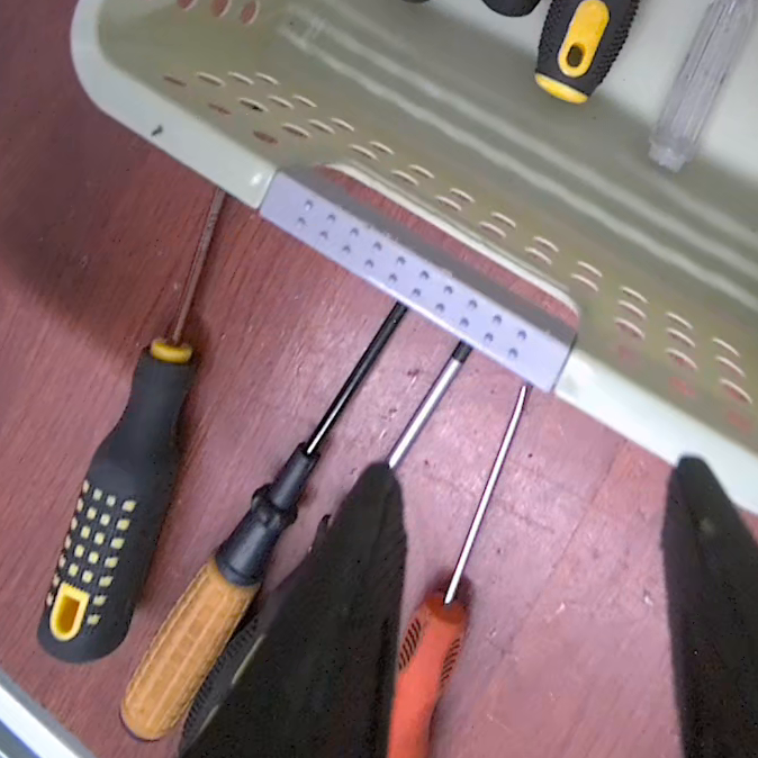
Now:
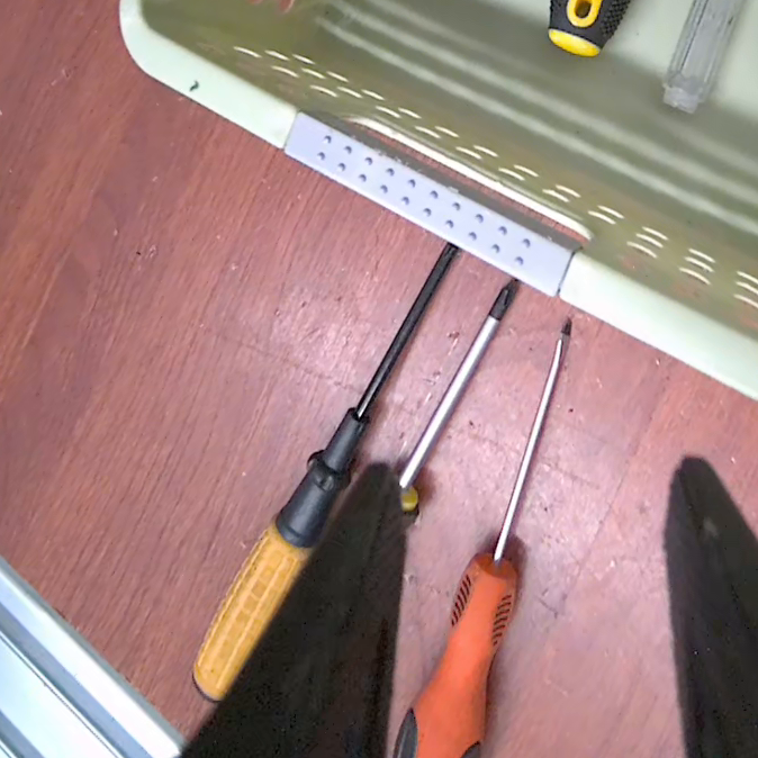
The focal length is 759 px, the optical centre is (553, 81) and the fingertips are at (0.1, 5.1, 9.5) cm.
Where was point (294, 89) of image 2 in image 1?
[265, 136]
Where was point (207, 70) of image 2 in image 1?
[172, 113]
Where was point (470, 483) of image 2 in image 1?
[423, 521]
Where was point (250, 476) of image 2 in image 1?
[186, 506]
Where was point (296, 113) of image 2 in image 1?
[273, 171]
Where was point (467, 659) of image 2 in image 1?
[413, 702]
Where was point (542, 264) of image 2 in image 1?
[537, 360]
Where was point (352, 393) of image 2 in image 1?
[302, 425]
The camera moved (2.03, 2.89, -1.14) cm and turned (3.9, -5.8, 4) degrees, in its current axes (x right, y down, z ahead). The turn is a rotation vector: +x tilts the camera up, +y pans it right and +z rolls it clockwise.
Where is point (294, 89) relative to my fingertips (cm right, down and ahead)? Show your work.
Match in image 1: (265, 136)
Lens distortion: small
Without the rotation = (265, 136) rotated by (-3.9, 5.8, -4) degrees = (354, 203)
Disparity in y = 203 − 89 = 114 px
Pixels from centre = 203 − 81 = 122 px
Depth = (focal length × move down − pixels from centre × move ahead) ÷ disparity = (759 × 2.89 − 122 × (-1.14)) ÷ 114 = (2193.51 − (-139.08)) ÷ 114 = 2332.59 ÷ 114 = 20.5 cm
Right of the camera = (x − centre x) × depth ÷ focal length = (294 − 553) × 20.5 ÷ 759 = -7.0 cm
Down from the camera = (y − centre y) × depth ÷ focal length = (89 − 81) × 20.5 ÷ 759 = 0.2 cm
From the fingertips = (right, down, depth) − fingertips = (-7.0, 0.2, 20.5) − (0.1, 5.1, 9.5) = (-7.1, -4.9, 11.0) cm
Between the fingers? no
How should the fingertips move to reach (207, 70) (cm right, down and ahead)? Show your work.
Match in image 1: (172, 113)
Lens distortion: small
Without the rotation = (172, 113) rotated by (-3.9, 5.8, -4) degrees = (267, 185)
Disparity in y = 185 − 70 = 115 px
Pixels from centre = 185 − 81 = 104 px
Depth = (focal length × move down − pixels from centre × move ahead) ÷ disparity = (759 × 2.89 − 104 × (-1.14)) ÷ 115 = (2193.51 − (-118.56)) ÷ 115 = 2312.07 ÷ 115 = 20.1 cm
Right of the camera = (x − centre x) × depth ÷ focal length = (207 − 553) × 20.1 ÷ 759 = -9.2 cm
Down from the camera = (y − centre y) × depth ÷ focal length = (70 − 81) × 20.1 ÷ 759 = -0.3 cm
From the fingertips = (right, down, depth) − fingertips = (-9.2, -0.3, 20.1) − (0.1, 5.1, 9.5) = (-9.3, -5.4, 10.6) cm
Between the fingers? no
